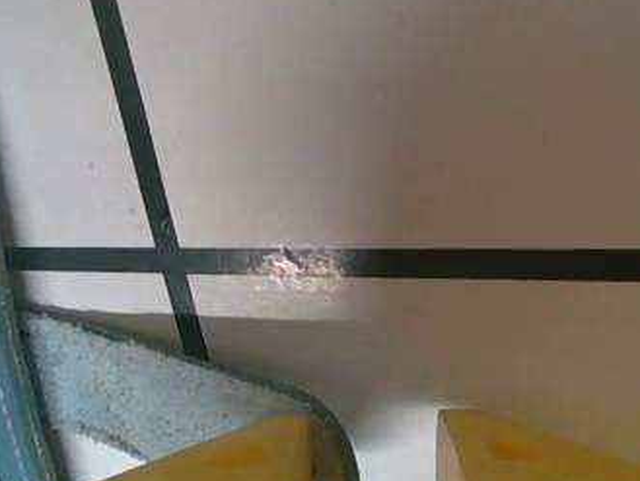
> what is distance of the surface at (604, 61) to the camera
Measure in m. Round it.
It's about 0.07 m away.
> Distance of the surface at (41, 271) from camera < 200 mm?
Yep
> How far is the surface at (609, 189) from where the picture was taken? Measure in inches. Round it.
Approximately 3 in.
